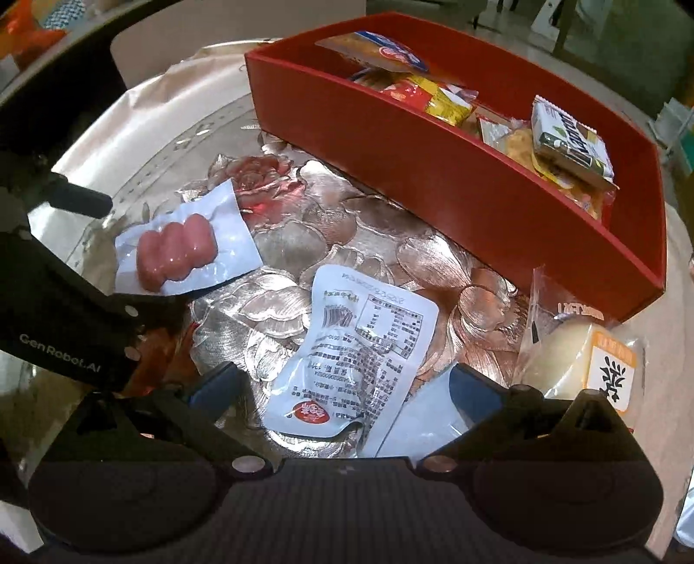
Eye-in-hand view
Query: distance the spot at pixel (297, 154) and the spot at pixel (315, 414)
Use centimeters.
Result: 16.9 cm.
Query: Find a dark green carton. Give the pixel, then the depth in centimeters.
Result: Not found.
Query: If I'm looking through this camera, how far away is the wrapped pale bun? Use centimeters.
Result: 11.0 cm.
